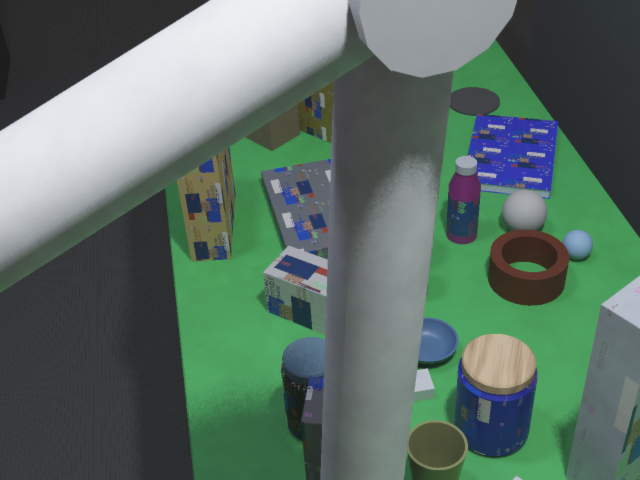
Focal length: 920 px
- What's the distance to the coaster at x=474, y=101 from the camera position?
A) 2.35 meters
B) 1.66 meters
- B
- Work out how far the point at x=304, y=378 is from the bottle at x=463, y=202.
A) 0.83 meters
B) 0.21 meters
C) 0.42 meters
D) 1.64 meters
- C
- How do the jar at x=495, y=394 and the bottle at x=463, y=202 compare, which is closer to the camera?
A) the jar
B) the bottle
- A
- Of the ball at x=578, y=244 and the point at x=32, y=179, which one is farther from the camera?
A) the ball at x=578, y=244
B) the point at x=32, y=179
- A
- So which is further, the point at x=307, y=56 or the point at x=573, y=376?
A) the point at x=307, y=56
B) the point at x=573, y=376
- B
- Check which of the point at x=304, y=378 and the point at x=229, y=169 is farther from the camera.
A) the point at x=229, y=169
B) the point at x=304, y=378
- A
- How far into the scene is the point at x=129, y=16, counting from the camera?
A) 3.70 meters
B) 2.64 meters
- A
